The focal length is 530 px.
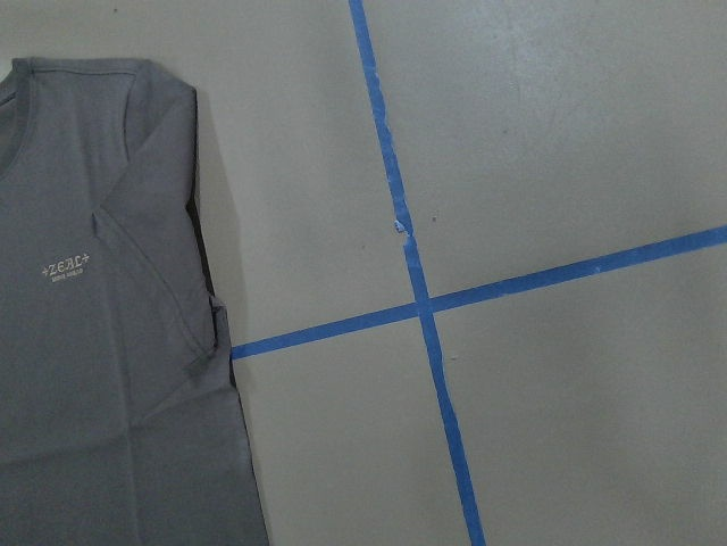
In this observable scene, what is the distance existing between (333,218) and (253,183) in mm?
75

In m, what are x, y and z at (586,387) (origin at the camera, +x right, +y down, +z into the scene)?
(0.138, 0.072, 0.327)

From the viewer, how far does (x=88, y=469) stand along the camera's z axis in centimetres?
44.1

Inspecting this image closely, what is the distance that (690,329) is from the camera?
311 millimetres

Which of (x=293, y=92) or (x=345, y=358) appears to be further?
(x=293, y=92)

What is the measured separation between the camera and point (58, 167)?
18.91 inches

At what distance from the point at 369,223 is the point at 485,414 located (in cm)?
15.3

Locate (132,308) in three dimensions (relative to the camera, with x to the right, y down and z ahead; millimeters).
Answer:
(-195, 31, 441)

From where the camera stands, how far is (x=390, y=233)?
0.374 meters

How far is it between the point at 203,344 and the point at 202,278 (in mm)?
52

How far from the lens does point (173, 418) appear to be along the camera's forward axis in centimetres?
41.8

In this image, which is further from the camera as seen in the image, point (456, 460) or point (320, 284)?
point (320, 284)

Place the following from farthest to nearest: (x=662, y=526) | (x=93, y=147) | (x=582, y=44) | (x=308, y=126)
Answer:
(x=93, y=147) → (x=308, y=126) → (x=582, y=44) → (x=662, y=526)

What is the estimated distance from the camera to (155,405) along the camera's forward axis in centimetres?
42.4

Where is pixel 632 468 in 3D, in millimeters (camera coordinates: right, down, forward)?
(161, 118, 315)

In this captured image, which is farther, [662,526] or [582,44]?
[582,44]

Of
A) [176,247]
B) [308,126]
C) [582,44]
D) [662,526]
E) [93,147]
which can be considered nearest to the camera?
[662,526]

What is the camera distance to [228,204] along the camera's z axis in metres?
0.420

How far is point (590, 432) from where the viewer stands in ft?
1.063

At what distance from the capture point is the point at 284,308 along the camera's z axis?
396mm

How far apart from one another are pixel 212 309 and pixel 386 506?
195 mm

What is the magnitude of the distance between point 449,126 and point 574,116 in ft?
0.267

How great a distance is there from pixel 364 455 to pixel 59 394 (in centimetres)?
28.2
